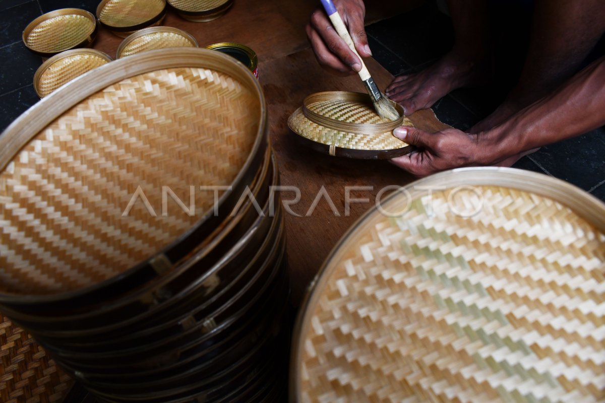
the woven bamboo tray at (x=347, y=126) z-depth	87.4 centimetres.
distance from camera to pixel (x=562, y=287)	56.8 centimetres.
pixel (x=221, y=153) distance to camera	60.0 centimetres.
depth to pixel (x=398, y=223)	59.5 centimetres.
sensor-to-pixel (x=49, y=249) distance	58.4 centimetres.
spatial distance the woven bamboo tray at (x=347, y=126) to pixel (x=562, y=287)	41.7 centimetres.
